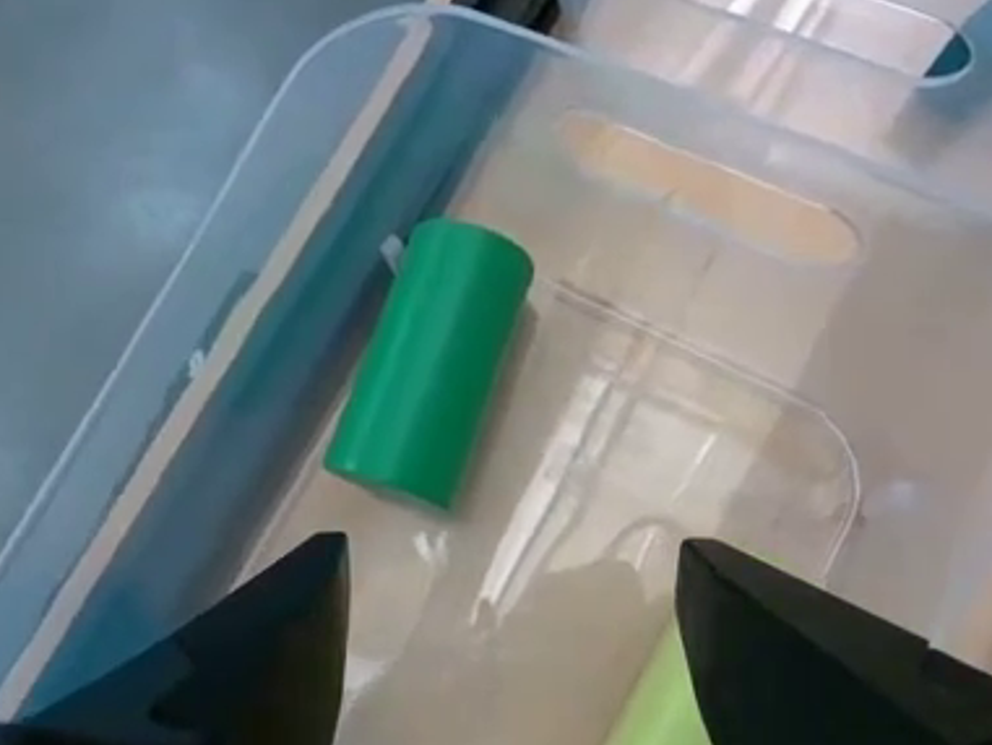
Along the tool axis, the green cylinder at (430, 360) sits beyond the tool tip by 0.084 meters.
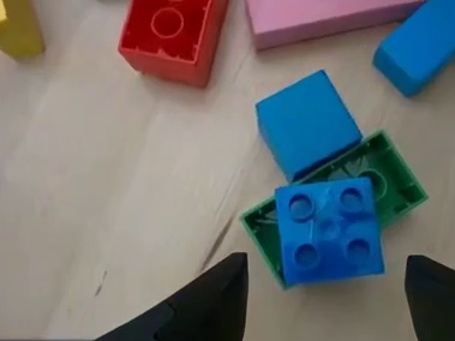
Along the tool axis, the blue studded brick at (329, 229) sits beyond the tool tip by 0.016 meters.
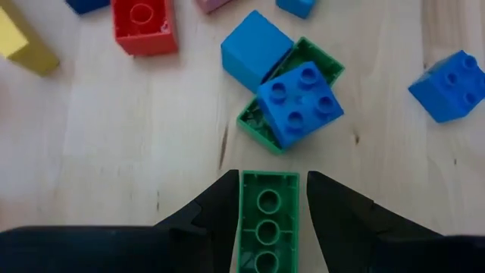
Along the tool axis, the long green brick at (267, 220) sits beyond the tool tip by 0.010 meters.
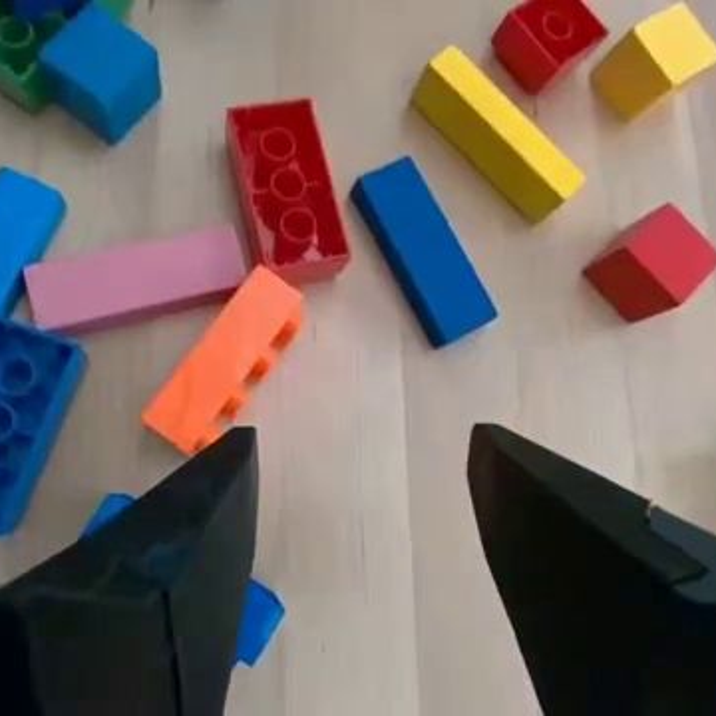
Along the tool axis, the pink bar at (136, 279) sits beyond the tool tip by 0.124 meters.
